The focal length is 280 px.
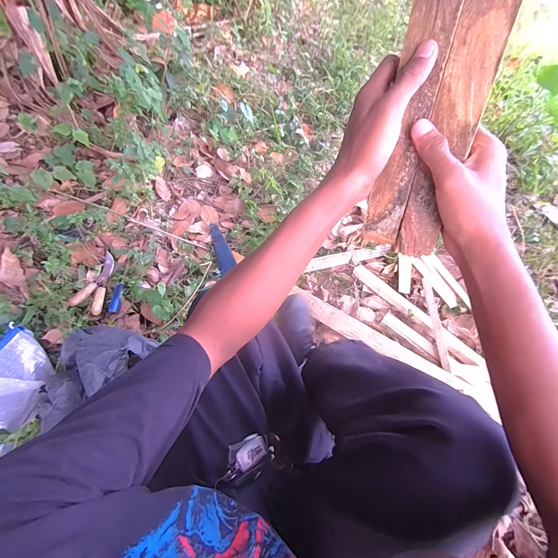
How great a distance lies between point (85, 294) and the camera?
0.81m

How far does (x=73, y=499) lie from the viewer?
0.19m

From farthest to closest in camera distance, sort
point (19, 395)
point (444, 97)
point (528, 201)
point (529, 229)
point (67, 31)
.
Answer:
1. point (528, 201)
2. point (529, 229)
3. point (67, 31)
4. point (19, 395)
5. point (444, 97)

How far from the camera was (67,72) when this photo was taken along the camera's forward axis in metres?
0.90

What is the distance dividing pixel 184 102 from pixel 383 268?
108.2cm

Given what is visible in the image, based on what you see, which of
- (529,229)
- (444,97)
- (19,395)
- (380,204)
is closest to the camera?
(444,97)

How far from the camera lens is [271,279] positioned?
0.31 meters

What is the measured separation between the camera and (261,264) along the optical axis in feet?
0.99

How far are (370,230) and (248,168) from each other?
1.08 metres

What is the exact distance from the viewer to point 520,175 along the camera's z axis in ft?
3.84

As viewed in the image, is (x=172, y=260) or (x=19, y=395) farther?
(x=172, y=260)

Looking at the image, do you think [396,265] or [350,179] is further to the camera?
[396,265]

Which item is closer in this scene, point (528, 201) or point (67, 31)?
point (67, 31)

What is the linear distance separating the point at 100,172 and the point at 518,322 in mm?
1209

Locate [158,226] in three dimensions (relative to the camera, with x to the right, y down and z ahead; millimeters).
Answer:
(-449, -195, 1031)

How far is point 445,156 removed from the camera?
0.23 meters

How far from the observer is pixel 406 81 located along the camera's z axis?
0.23 meters

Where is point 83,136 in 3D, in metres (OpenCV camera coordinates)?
(-0.629, -0.458, 0.889)

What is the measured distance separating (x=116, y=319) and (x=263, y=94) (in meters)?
1.34

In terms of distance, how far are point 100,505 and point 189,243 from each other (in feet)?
2.90

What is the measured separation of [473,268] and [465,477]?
19.2 cm

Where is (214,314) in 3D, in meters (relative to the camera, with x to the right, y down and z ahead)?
(-0.071, 0.039, 0.306)

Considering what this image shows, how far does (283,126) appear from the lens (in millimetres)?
1399
